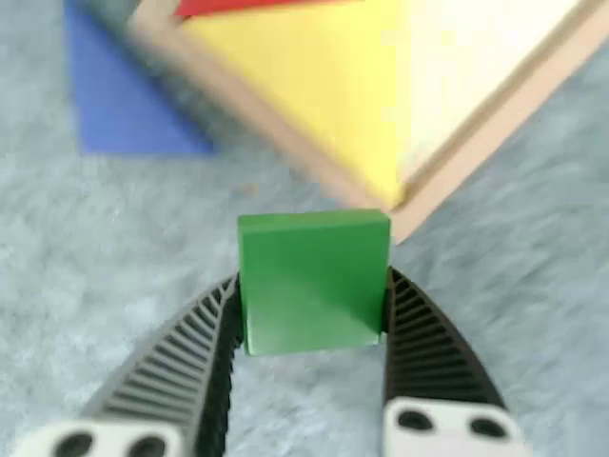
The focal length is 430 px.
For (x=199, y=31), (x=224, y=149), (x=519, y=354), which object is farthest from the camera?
(x=519, y=354)

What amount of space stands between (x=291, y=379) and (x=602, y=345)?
142 millimetres

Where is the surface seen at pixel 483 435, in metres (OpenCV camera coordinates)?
(0.032, 0.035, 0.072)

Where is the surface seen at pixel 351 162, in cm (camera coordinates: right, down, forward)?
(2.0, -2.1, 15.1)

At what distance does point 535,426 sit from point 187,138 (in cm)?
21.7

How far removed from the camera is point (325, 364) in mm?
199

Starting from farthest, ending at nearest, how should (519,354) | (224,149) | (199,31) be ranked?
(519,354) → (224,149) → (199,31)

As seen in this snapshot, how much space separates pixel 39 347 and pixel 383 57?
199 mm

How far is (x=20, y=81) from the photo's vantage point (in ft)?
0.484

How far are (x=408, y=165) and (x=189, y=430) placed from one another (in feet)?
0.364

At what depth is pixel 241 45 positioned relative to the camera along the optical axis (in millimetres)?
134

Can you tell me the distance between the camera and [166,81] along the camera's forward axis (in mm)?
147

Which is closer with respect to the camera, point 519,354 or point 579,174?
point 579,174

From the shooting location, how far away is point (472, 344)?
19.3 centimetres

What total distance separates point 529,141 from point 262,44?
96 millimetres

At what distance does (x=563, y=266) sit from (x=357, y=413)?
11.3cm

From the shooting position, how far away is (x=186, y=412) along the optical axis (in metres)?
0.078

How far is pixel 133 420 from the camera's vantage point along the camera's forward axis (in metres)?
0.076

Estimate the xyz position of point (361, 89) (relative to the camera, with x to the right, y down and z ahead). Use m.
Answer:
(0.021, -0.043, 0.139)

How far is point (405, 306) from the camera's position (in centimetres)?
11.0

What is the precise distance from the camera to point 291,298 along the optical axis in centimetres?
11.5

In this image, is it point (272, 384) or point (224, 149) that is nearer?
point (224, 149)

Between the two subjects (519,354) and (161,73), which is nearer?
(161,73)
